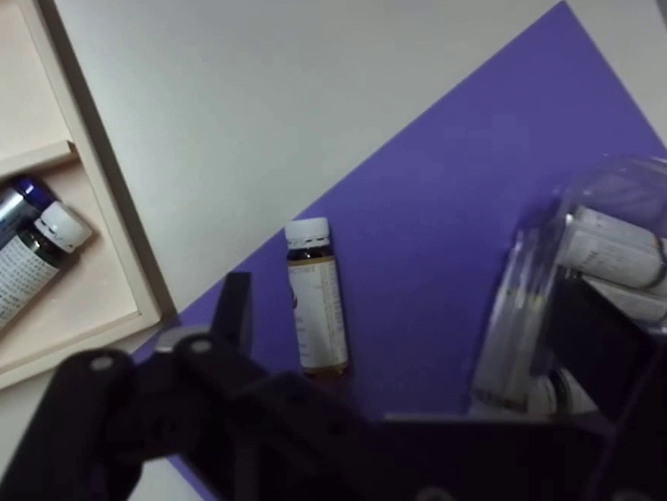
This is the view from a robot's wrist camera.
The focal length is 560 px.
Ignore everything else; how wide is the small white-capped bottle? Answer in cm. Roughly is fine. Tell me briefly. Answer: The real width of the small white-capped bottle is roughly 2 centimeters.
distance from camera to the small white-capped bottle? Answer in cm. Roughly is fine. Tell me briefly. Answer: Seen from the camera, the small white-capped bottle lies at a depth of 27 centimeters.
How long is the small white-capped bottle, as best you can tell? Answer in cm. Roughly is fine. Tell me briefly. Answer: The estimated length of the small white-capped bottle is 7 centimeters.
